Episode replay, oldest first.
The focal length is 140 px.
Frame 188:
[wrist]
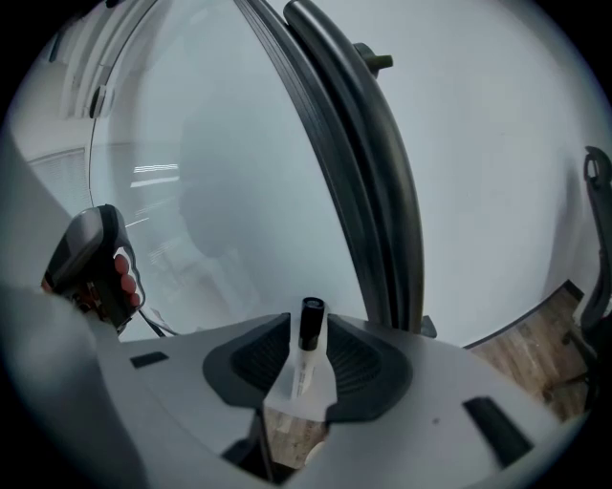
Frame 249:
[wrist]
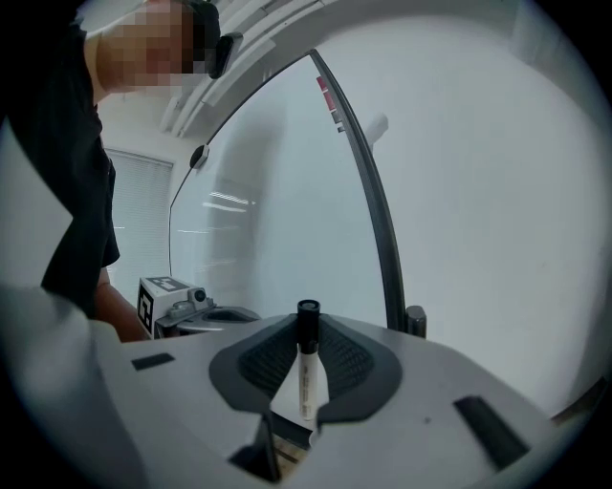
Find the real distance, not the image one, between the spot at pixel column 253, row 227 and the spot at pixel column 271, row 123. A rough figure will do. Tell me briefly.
That's roughly 23 centimetres.
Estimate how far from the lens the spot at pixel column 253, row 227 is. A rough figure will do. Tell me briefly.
I'd say 26 centimetres.
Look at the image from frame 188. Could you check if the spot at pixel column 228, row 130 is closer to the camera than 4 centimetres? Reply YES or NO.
NO.
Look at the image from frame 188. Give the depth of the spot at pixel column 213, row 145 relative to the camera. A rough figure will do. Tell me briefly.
9 centimetres from the camera.
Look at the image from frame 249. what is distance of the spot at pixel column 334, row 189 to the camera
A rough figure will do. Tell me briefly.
Roughly 18 centimetres from the viewpoint.
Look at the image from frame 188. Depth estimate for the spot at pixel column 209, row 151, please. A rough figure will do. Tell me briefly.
That's 9 centimetres.
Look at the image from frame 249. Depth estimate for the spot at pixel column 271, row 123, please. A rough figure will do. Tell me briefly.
I'd estimate 25 centimetres.
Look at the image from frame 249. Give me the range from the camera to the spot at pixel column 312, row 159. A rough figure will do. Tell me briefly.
Around 20 centimetres.
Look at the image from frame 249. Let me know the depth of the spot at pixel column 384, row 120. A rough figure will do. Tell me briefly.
Somewhere near 16 centimetres.
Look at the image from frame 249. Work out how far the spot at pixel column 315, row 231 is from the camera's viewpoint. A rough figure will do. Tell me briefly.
19 centimetres, roughly.
